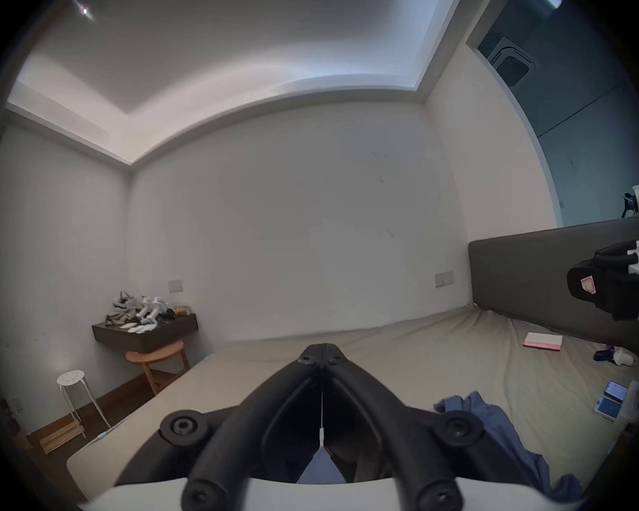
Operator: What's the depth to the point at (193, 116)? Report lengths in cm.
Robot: around 136.8 cm
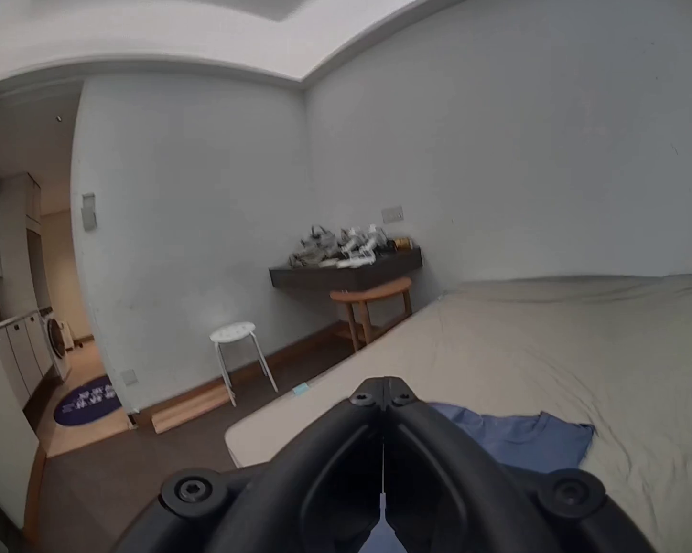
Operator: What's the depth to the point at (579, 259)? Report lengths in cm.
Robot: around 104.6 cm
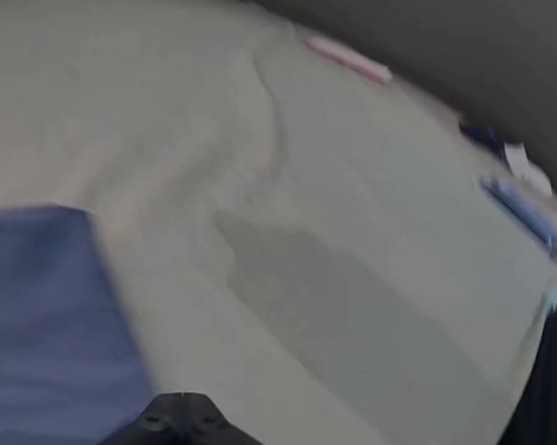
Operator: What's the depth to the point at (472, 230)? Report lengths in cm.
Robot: around 42.2 cm
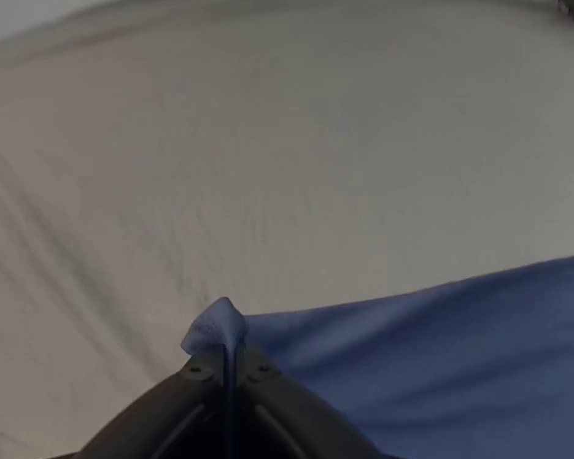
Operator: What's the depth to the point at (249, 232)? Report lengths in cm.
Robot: around 23.8 cm
